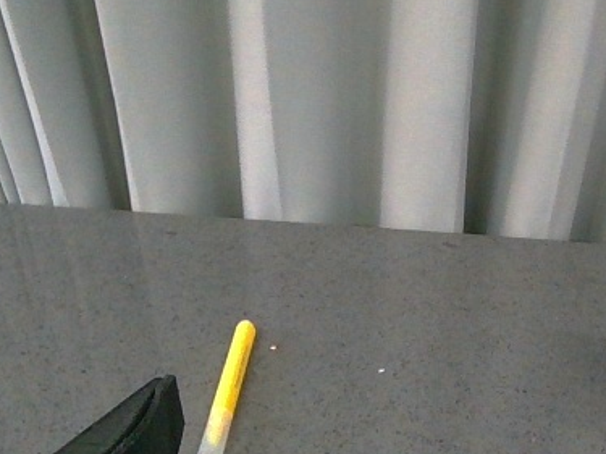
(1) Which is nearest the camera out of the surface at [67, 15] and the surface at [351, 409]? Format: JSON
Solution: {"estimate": "surface at [351, 409]"}
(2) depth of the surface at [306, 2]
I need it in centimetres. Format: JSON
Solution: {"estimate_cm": 58.2}
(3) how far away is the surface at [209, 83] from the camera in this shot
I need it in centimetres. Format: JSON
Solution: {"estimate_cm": 67.3}
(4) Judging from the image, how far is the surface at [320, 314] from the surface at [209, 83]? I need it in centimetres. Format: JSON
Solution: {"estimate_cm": 27.4}
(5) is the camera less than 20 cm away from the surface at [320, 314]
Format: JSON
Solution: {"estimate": false}
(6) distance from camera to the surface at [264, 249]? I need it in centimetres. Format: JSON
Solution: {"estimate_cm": 65.0}
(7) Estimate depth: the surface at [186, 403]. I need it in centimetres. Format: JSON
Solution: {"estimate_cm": 45.5}
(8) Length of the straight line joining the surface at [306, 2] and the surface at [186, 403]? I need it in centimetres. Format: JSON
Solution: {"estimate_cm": 35.5}
